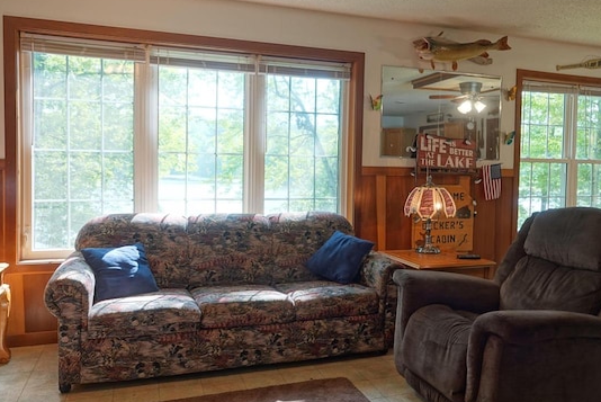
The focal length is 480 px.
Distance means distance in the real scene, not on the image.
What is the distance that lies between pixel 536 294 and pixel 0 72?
3492 mm

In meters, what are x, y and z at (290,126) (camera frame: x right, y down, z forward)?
(-0.08, -0.60, 3.83)

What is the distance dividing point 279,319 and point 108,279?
1022 millimetres

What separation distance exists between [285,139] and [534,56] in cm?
250

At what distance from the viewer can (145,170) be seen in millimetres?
3511

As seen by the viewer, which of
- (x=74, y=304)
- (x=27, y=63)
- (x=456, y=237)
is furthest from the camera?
(x=456, y=237)

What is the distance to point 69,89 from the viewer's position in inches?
132

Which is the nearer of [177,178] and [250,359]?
[250,359]

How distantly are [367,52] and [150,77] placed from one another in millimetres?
1717

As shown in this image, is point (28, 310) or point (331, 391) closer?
point (331, 391)

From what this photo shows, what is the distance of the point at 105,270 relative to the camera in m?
2.86

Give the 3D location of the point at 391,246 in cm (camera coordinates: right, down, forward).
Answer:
(77, 38, 403)

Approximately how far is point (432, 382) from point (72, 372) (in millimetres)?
1837

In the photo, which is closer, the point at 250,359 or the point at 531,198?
the point at 250,359

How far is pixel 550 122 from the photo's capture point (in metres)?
4.60

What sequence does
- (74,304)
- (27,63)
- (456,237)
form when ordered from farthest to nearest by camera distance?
1. (456,237)
2. (27,63)
3. (74,304)

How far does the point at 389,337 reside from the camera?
121 inches

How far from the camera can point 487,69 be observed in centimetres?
421

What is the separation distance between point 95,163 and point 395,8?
2.51 metres

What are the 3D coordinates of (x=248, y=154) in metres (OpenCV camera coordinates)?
(-0.40, -0.36, 3.73)

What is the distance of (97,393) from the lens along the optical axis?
103 inches

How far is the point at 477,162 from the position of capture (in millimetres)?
4235

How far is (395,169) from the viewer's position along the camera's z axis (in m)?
4.03
